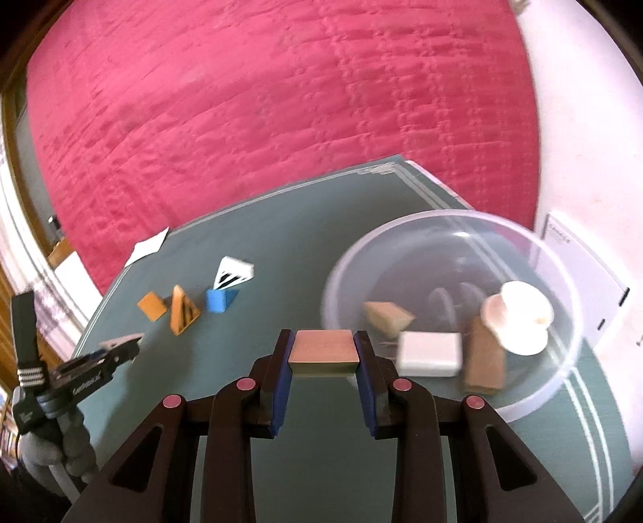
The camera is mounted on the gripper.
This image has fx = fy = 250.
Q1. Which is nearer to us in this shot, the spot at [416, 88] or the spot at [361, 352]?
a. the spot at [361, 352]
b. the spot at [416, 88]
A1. a

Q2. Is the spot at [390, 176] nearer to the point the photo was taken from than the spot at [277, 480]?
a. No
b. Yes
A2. a

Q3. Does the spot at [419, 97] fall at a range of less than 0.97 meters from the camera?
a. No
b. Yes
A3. b

